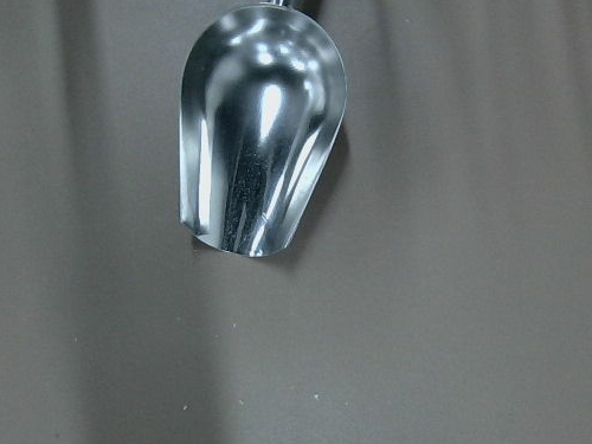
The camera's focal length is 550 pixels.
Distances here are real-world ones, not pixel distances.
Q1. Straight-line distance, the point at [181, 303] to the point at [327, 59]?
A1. 17.5 cm

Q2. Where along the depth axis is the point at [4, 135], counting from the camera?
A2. 35.8 cm

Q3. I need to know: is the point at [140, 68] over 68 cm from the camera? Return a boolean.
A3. false

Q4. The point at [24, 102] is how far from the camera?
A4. 35.9 cm

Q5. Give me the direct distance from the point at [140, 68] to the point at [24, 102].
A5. 7.9 cm

